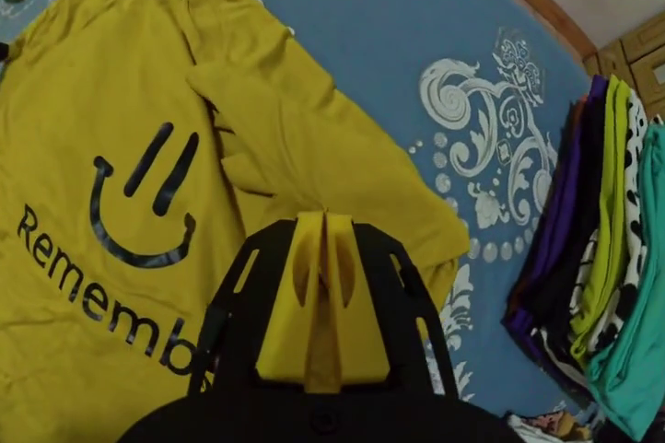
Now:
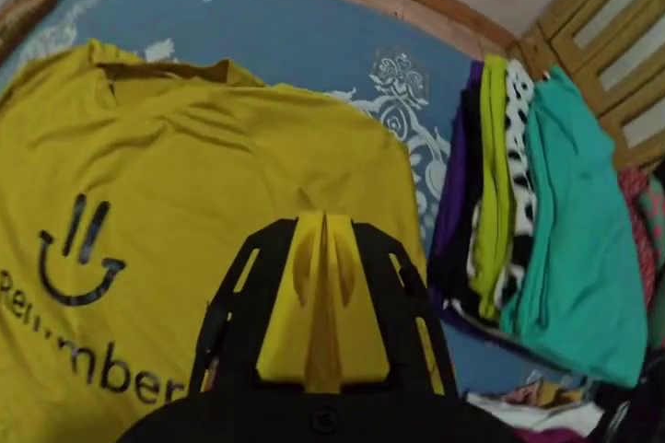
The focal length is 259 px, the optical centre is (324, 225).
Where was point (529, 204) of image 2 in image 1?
[640, 255]
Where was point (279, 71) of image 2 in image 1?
[398, 21]
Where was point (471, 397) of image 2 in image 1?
[514, 419]
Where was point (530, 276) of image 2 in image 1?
[627, 329]
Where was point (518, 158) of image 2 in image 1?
[634, 201]
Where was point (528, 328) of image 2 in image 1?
[611, 379]
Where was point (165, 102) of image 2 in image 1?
[254, 25]
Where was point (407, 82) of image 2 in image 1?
[526, 73]
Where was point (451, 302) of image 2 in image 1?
[540, 331]
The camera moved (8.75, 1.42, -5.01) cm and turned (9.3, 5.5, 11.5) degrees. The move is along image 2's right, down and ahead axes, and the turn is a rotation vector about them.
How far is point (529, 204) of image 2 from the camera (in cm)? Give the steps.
Match in image 1: (640, 255)
Lens distortion: too large to triangulate
Estimated depth ≈ 20.2 cm
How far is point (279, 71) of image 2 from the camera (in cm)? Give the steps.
Match in image 1: (398, 21)
Lens distortion: too large to triangulate
Estimated depth ≈ 35.7 cm
